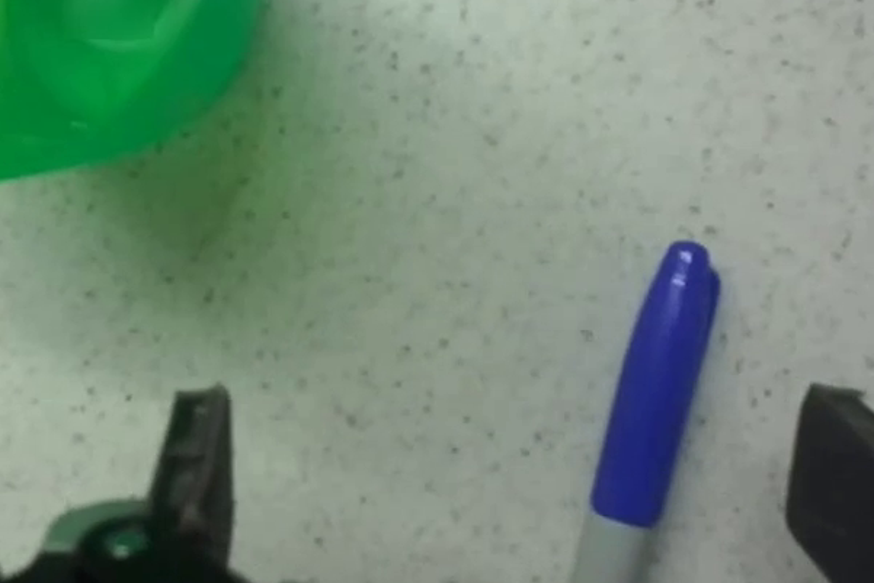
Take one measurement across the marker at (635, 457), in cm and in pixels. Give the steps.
Actual span ≈ 1.3 cm
Endpoints: (602, 449), (672, 467)
Apparent span = √((672 - 602)² + (467 - 449)²) = 72 px
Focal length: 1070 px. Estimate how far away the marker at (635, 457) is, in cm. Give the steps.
Distance = focal length × actual span / apparent span = 1070 × 1.3 / 72 = 19.3 cm
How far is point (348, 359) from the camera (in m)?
0.211
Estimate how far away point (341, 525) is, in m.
0.213
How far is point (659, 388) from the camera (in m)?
0.193
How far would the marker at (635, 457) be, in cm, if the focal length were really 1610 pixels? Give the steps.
Distance = focal length × actual span / apparent span = 1610 × 1.3 / 72 = 29.1 cm
